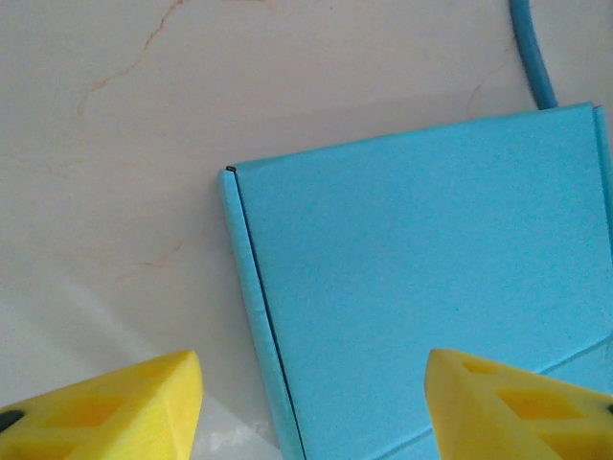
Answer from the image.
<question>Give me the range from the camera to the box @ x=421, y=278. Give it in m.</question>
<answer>Close to 0.159 m.</answer>
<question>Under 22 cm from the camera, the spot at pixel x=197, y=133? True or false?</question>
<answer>True.</answer>
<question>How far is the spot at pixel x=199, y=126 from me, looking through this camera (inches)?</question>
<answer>It's about 6.3 in away.</answer>
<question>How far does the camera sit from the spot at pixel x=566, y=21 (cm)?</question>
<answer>Its depth is about 23.2 cm.</answer>
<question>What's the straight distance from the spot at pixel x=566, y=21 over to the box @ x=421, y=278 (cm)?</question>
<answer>About 20.1 cm, straight-line.</answer>
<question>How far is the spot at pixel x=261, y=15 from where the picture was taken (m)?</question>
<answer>The spot at pixel x=261, y=15 sits about 0.170 m away.</answer>
